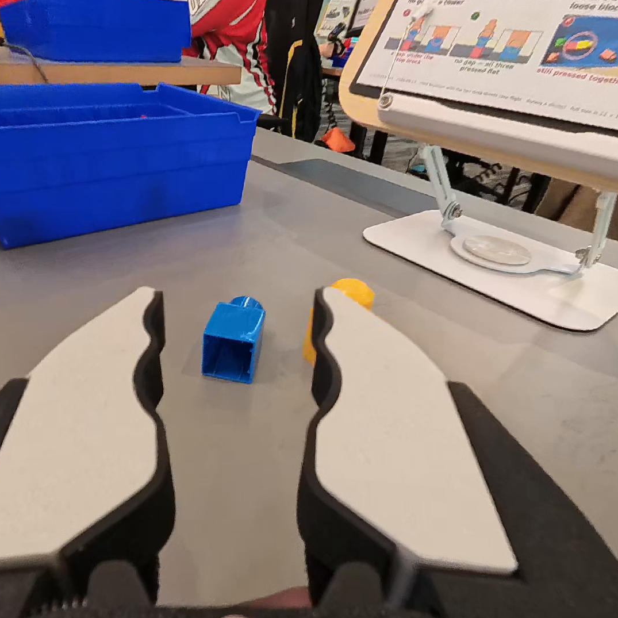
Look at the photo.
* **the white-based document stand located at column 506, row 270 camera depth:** 18.2 inches
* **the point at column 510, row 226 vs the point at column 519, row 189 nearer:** the point at column 510, row 226
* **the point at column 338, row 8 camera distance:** 123.3 inches
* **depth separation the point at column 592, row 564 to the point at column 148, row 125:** 13.3 inches
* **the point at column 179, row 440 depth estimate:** 9.0 inches
